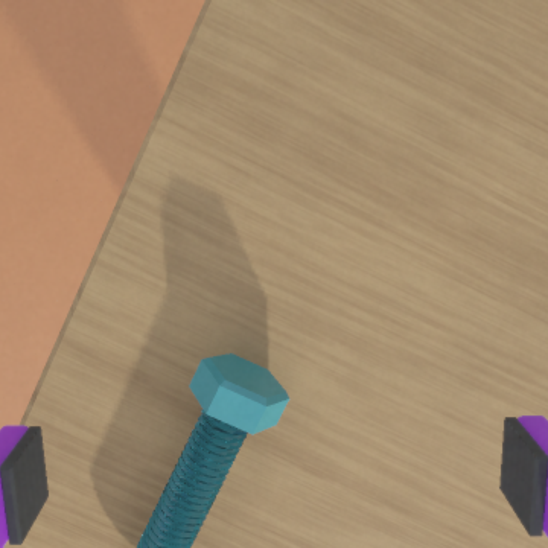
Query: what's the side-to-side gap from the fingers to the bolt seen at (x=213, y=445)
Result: 16 millimetres left
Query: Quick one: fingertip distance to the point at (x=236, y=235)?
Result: 83 millimetres
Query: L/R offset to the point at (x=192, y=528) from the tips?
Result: 23 millimetres left
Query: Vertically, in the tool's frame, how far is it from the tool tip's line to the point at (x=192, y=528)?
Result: 57 millimetres down
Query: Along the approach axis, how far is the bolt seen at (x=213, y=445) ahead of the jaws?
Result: 56 millimetres
